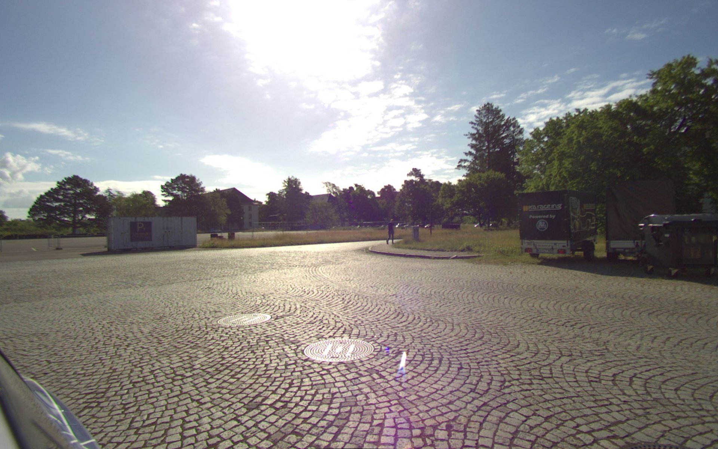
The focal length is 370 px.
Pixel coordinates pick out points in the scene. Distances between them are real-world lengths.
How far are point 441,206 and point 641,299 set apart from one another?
2864 inches

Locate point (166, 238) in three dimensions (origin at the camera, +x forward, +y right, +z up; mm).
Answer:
(30183, -15154, -1235)

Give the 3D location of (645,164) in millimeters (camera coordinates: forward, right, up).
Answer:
(25578, 20032, 3891)

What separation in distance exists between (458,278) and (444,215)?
72.9m

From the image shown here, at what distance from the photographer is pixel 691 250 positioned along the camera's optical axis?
8.38 meters

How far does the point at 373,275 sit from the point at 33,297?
7.64 metres

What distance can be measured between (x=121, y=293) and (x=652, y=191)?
14.0 m

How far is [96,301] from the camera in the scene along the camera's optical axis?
7251 mm

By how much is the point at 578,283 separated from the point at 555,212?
16.2 feet

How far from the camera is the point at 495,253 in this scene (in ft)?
47.1

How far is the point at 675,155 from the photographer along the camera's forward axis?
23340 mm

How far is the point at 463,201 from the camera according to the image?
242 ft

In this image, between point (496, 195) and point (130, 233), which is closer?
point (130, 233)

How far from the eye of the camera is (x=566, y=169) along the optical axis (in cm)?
2891

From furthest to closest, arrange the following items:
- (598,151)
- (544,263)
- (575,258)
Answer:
(598,151) > (575,258) > (544,263)

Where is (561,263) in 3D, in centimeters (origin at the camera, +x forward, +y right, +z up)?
(1111, 619, -117)

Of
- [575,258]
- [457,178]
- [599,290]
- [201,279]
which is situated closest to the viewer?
[599,290]

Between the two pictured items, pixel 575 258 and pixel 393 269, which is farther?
pixel 575 258

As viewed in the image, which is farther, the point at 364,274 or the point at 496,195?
the point at 496,195

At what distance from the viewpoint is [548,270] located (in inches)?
380

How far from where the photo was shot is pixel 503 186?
6815 cm

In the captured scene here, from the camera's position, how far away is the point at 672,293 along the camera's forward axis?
21.6 ft

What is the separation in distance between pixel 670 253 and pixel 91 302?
495 inches
